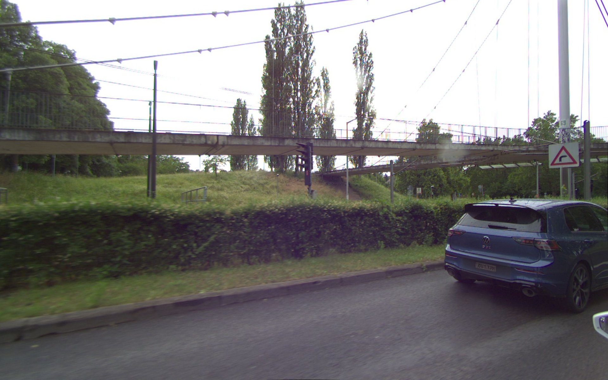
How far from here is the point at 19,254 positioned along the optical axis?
500 centimetres

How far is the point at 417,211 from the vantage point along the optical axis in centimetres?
916

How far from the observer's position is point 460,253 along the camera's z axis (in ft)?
13.3

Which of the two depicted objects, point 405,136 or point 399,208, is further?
point 405,136

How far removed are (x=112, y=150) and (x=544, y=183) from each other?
72.4 meters

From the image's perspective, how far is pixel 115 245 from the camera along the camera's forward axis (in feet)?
17.7

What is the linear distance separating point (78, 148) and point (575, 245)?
15118 millimetres

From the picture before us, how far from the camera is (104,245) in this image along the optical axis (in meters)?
5.33

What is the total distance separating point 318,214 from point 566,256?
4549 millimetres

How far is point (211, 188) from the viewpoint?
40523mm

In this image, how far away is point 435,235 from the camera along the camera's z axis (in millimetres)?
4321

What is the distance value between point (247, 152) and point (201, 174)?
110 ft

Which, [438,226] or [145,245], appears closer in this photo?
[438,226]

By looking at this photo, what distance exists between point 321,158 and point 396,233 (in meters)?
62.0

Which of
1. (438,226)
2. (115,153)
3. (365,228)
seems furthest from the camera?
(115,153)

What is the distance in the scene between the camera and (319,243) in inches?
295

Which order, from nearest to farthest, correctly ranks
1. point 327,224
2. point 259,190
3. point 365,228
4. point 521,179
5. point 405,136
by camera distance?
1. point 327,224
2. point 365,228
3. point 405,136
4. point 259,190
5. point 521,179

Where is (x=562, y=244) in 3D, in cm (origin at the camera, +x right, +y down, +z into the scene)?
(329, 64, 401)

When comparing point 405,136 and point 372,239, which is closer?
point 372,239

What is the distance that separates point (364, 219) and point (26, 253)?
6.81 meters

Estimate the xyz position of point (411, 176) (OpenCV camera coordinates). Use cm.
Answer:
(1906, -278, 5636)

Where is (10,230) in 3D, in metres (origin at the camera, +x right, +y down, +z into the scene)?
(-4.51, 0.56, 4.75)

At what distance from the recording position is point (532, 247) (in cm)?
369
